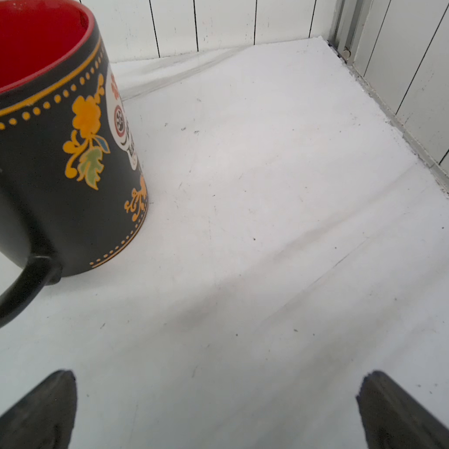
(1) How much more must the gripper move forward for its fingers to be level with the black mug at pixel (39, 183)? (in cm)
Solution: 5.5 cm
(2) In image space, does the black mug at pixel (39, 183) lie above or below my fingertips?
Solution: Above
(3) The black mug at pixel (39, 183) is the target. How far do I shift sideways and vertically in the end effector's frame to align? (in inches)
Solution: Left: 3.0 in, then up: 1.8 in
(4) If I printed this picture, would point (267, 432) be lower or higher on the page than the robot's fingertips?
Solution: Lower
